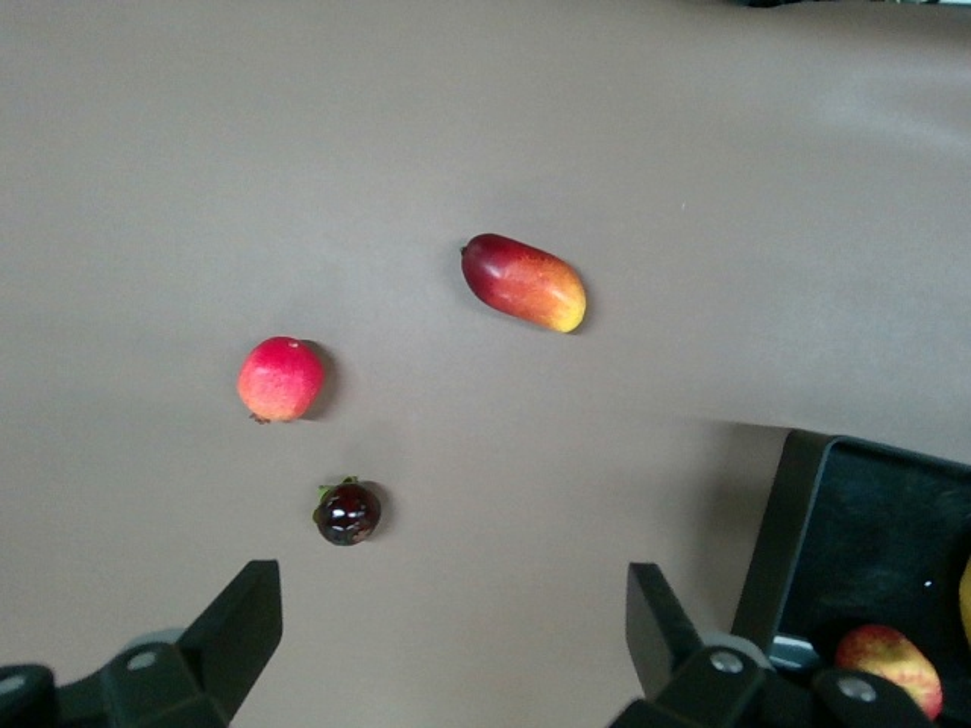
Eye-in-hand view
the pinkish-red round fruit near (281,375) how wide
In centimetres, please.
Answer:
I'd say 7.6 centimetres.
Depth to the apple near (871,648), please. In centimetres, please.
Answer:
The camera is 48.7 centimetres from the apple near (871,648).
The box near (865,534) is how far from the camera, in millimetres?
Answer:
That's 531 millimetres.
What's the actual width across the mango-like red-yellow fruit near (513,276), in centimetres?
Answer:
Just about 6.2 centimetres.
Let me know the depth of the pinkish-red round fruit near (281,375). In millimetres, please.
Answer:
Its depth is about 534 millimetres.
